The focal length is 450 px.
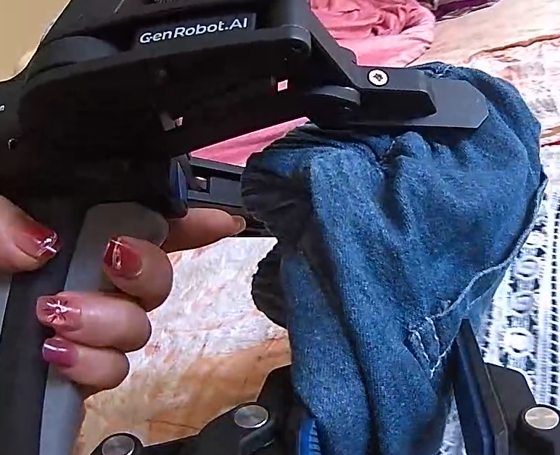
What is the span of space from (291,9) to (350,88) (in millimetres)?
31

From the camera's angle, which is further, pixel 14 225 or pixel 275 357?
pixel 275 357

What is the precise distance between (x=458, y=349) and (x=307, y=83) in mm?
75

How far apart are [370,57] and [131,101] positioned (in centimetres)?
93.9

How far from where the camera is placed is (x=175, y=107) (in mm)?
106

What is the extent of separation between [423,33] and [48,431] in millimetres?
1261

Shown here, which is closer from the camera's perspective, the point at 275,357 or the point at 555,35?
the point at 275,357

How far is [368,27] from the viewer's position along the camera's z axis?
3.347ft

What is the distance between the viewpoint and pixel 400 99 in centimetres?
11.7

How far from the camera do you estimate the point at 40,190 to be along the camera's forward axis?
0.125 meters

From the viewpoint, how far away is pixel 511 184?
0.395 feet

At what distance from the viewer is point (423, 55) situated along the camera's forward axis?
1.080 metres

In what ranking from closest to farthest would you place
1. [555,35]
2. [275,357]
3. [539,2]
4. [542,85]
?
[275,357]
[542,85]
[555,35]
[539,2]

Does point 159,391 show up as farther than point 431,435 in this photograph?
Yes

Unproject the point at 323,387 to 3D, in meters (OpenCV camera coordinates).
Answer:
(0.008, 0.035, 0.093)

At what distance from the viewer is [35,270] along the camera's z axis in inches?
4.99

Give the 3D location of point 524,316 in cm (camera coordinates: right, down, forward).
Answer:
(10.6, 4.1, 17.2)

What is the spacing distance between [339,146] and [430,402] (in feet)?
0.239

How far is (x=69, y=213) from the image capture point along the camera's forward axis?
0.131 m

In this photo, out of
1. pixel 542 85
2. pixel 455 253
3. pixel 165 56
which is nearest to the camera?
pixel 165 56

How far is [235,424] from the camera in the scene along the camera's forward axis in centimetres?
8.2

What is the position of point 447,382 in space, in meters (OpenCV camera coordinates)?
(0.041, 0.040, 0.102)
